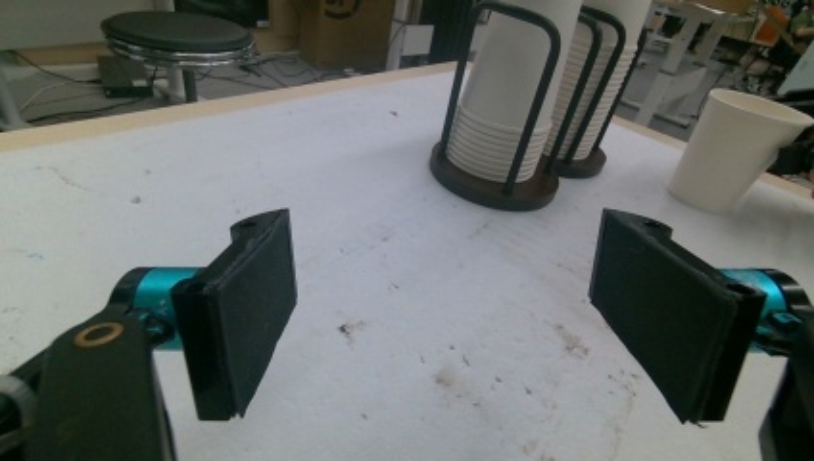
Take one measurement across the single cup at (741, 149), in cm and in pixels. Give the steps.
Real span ≈ 10.6 cm
Opposite edges: (714, 211), (765, 99)
Apparent span = √((765 - 714)² + (211 - 99)²) = 123 px
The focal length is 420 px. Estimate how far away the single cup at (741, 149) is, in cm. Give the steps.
Distance = focal length × real span / apparent span = 420 × 10.6 / 123 = 36.2 cm
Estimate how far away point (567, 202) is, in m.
0.338
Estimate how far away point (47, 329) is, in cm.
16.8
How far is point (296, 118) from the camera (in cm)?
37.9
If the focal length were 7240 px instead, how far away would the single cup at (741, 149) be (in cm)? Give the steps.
Distance = focal length × real span / apparent span = 7240 × 10.6 / 123 = 623.9 cm
